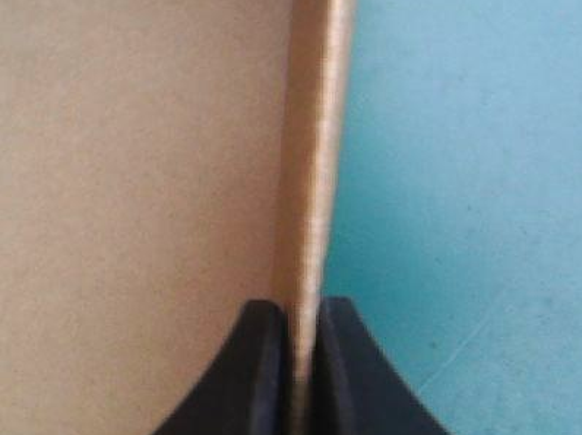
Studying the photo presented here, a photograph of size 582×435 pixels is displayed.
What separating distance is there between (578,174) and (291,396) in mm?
124

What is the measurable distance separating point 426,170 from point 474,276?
3.2 cm

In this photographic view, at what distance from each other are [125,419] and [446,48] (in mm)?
134

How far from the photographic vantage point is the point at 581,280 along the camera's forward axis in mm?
198

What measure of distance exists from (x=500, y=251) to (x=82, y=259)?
11.4 centimetres

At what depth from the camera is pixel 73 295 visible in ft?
0.653

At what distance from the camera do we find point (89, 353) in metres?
0.201

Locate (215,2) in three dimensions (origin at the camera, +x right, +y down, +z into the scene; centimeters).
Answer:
(-2.0, -5.7, 18.6)

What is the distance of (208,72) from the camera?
0.619 ft

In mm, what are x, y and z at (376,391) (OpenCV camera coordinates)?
(11, 21, 91)

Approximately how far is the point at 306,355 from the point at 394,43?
116 millimetres

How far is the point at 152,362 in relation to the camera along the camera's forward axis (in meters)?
0.199

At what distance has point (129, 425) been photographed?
202 millimetres

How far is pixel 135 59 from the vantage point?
0.621 feet

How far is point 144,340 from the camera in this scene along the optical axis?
7.83 inches

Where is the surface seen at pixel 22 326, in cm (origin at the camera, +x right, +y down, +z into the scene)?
(-7.3, 3.0, 20.1)

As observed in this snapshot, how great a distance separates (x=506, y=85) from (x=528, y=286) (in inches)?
2.18

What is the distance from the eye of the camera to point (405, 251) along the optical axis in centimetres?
20.1
